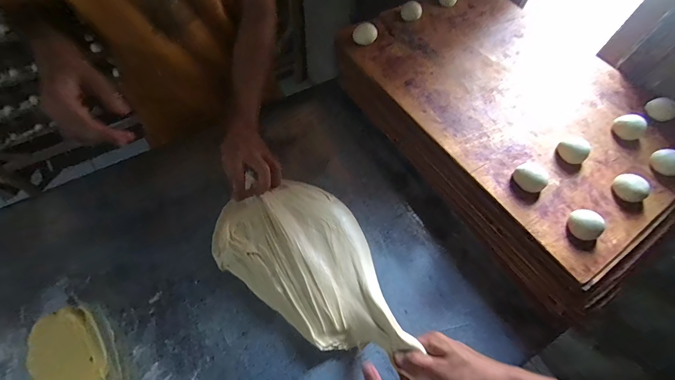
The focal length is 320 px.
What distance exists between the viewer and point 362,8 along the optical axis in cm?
131.7

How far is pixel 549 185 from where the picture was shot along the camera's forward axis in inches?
19.40

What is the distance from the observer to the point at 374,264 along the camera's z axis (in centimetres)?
52.5

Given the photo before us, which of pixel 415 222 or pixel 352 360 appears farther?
pixel 415 222

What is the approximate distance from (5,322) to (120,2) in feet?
1.696

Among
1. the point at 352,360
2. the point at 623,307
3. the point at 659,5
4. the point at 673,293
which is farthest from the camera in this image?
the point at 623,307

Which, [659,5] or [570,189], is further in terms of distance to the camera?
[659,5]

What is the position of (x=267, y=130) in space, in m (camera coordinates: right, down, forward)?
(-0.139, -0.119, 0.632)

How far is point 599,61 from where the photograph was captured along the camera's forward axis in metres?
0.659

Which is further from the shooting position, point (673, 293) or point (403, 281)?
point (673, 293)

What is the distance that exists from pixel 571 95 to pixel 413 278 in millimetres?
470

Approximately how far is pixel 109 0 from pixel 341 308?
0.602m

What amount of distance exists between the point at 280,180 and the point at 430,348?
1.130 feet

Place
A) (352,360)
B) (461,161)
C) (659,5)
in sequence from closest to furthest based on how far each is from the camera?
(352,360) → (461,161) → (659,5)

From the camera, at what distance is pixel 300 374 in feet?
1.453

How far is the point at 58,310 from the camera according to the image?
1.542 feet

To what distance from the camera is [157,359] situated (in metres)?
0.445

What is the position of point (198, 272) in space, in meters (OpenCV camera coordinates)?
(-0.222, 0.132, 0.510)

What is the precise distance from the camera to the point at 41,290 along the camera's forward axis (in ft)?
1.622

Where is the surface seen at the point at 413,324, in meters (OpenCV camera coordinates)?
(0.114, 0.202, 0.481)

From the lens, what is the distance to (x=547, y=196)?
0.487 metres

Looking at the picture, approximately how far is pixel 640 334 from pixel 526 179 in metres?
0.835

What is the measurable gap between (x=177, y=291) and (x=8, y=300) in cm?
25.9
